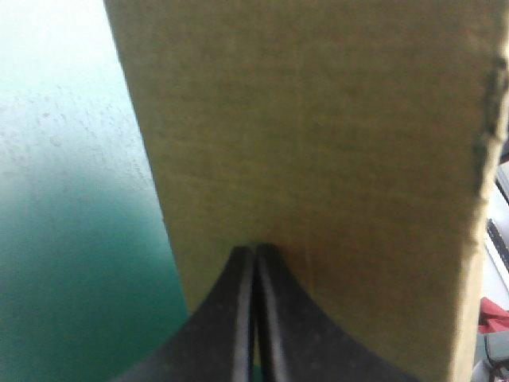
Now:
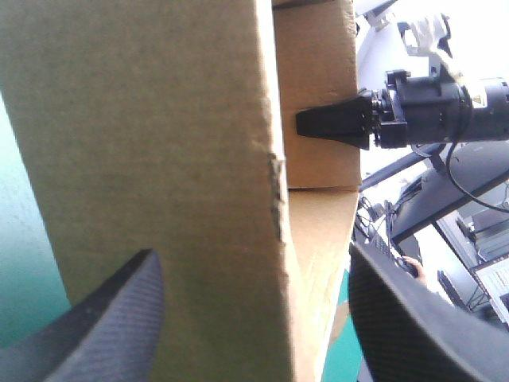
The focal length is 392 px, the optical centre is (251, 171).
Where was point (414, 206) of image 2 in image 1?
hidden
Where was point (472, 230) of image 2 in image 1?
out of view
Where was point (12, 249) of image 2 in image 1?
[74, 155]
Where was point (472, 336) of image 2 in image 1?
on the gripper
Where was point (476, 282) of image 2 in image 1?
out of view
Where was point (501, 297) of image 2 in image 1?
out of view
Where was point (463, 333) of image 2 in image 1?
on the gripper
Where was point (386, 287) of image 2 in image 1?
on the gripper
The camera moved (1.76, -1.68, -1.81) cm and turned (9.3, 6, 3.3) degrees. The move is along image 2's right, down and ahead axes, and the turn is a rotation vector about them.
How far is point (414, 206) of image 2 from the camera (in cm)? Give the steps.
In image 1: hidden, so can't triangulate
Depth by eye ≈ 127.2 cm
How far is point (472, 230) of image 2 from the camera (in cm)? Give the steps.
In image 1: out of view, so can't triangulate
Depth by eye ≈ 286.6 cm
